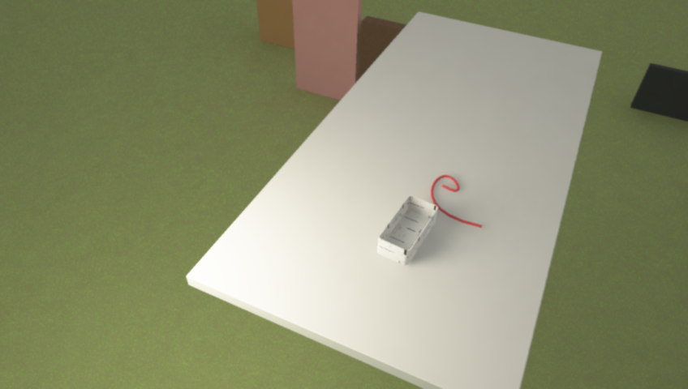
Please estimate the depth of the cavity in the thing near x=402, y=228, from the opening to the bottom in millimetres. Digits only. 42
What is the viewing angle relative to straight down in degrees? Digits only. 47
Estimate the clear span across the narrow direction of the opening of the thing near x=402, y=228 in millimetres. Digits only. 65
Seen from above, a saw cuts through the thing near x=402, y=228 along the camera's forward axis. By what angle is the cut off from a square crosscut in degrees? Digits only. 59
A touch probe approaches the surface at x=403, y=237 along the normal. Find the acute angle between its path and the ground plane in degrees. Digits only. 90
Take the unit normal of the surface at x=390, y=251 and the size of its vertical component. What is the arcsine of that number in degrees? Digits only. 0
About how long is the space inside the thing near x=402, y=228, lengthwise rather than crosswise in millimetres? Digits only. 142
